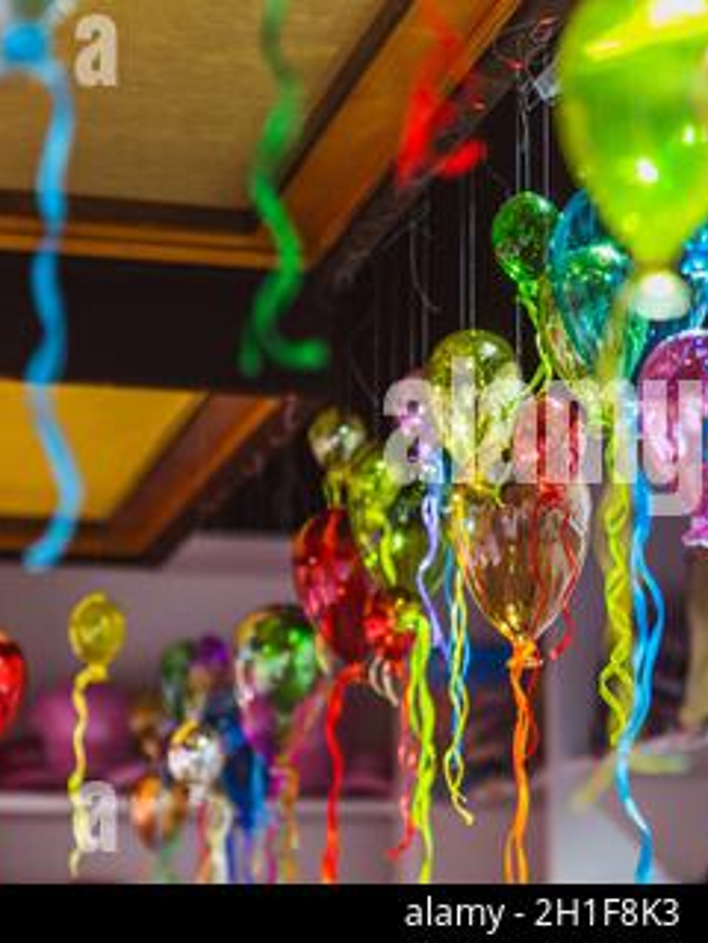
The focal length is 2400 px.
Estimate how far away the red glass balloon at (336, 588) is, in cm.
327.5
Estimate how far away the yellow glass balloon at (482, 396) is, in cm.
258.0
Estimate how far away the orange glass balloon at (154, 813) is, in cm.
488.7
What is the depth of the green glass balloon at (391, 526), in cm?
302.1
